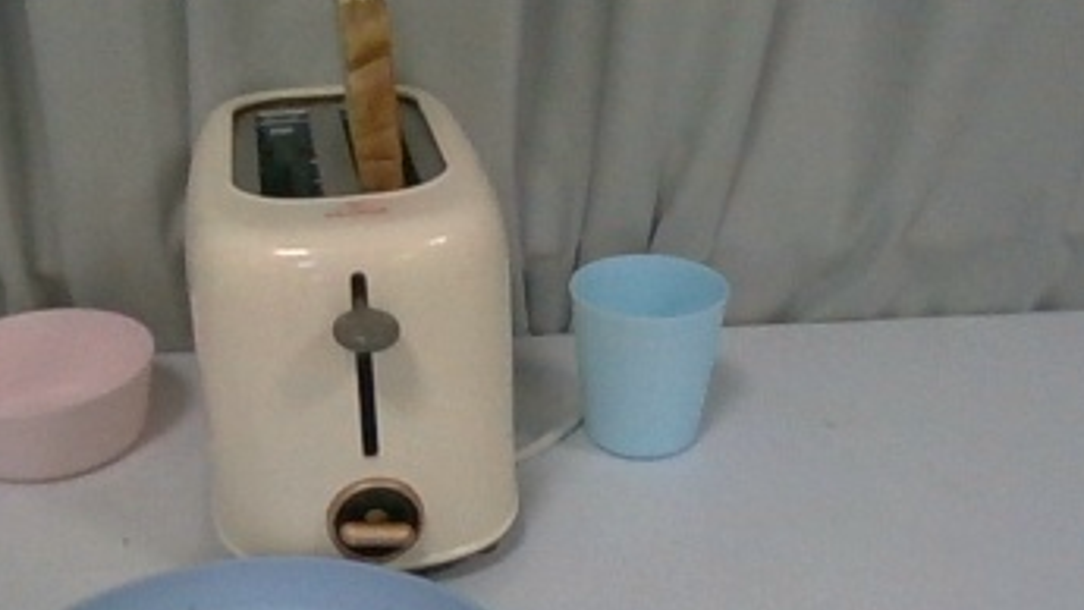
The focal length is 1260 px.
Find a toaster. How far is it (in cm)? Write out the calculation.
Position in the image: (350, 303)
Edges: (195, 333), (509, 324)
Size in pixels = √((509 - 195)² + (333 - 324)²) = 314 px
Actual size ≈ 12.7 cm
Distance from the camera = focal length · actual size / size in pixels = 1260 · 12.7 / 314 = 51.0 cm
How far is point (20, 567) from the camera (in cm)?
56.8
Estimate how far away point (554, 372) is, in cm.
71.3
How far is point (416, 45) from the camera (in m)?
0.629
